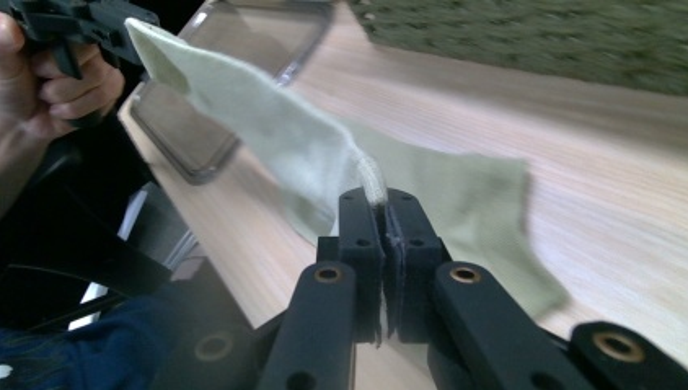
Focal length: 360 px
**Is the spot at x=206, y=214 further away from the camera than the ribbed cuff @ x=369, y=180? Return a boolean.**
True

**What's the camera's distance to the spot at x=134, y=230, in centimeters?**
About 151 centimeters

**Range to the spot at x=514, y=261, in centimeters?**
About 15 centimeters

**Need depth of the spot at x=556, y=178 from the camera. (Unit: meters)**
About 0.15 meters

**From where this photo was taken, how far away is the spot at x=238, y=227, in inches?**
About 10 inches

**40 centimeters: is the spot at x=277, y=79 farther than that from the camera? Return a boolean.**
False

